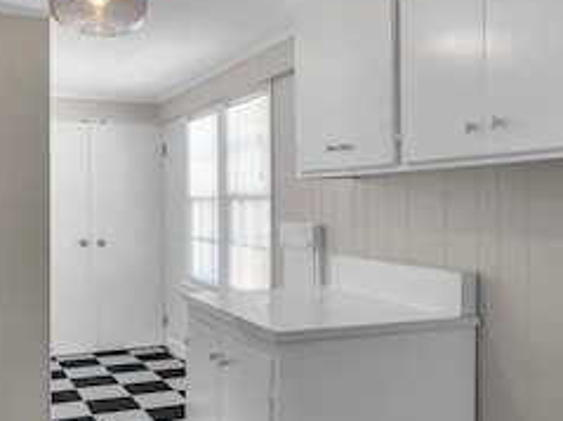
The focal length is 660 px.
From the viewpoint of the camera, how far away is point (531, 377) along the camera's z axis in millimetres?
2109

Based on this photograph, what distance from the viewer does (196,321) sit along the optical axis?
2.68 meters

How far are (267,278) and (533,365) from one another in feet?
6.94

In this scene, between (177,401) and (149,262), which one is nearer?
(177,401)

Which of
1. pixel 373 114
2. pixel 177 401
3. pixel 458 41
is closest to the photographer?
pixel 458 41

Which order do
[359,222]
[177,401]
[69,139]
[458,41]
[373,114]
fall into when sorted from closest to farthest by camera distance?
[458,41] < [373,114] < [359,222] < [177,401] < [69,139]

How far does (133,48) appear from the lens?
3.92 m

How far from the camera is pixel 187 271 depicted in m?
5.32

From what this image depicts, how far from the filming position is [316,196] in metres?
3.38

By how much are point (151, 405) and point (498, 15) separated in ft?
10.6

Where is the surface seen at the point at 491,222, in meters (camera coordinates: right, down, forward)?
(0.72, 0.04, 2.26)

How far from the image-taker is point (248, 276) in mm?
4303

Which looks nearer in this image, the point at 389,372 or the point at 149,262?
the point at 389,372

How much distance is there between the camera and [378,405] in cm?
214

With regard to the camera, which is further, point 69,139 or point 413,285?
point 69,139

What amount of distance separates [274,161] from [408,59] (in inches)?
68.1

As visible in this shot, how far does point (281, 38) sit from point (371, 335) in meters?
2.05

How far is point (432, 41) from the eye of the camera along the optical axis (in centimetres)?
205

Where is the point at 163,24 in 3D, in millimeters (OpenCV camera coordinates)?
(-618, -981, 3444)

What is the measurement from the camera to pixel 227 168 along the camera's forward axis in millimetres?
4531

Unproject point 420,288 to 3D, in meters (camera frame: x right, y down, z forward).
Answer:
(0.53, 0.29, 2.47)

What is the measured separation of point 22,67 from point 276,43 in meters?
1.35

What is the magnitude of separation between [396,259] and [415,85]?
0.88 meters
